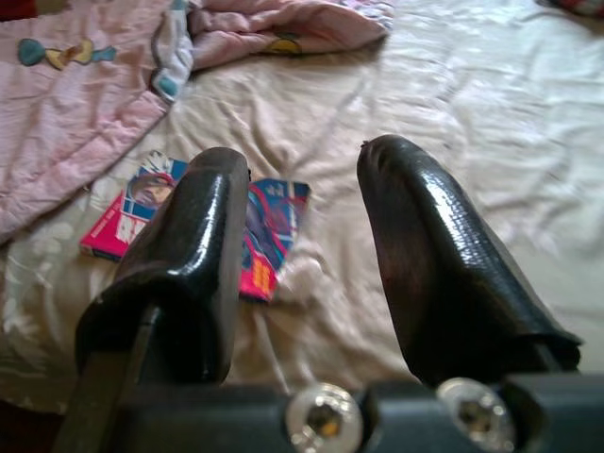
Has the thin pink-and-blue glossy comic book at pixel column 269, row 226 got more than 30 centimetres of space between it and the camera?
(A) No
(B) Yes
B
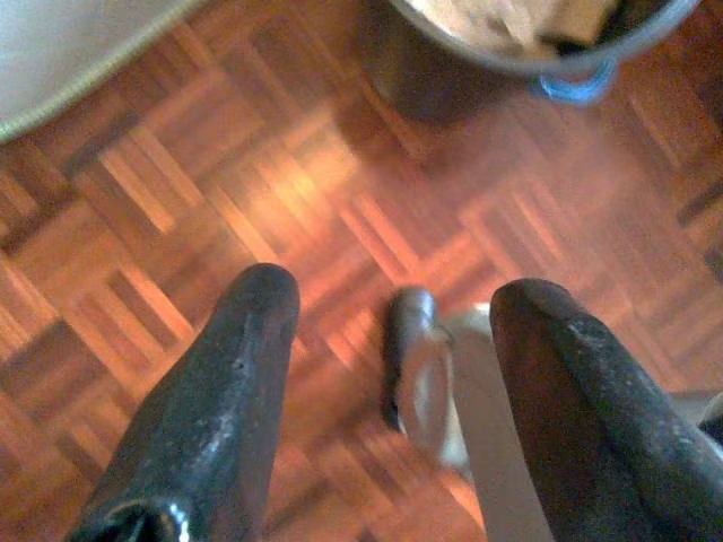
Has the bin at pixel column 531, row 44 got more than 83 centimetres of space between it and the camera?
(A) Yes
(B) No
B
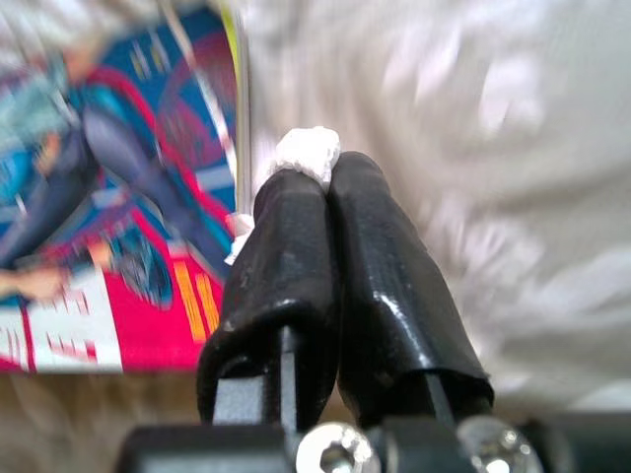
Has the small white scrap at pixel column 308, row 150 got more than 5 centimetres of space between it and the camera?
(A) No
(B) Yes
B
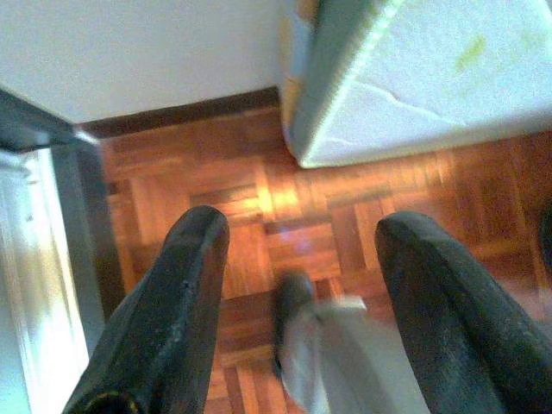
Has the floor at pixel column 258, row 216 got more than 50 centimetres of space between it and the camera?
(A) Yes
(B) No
A
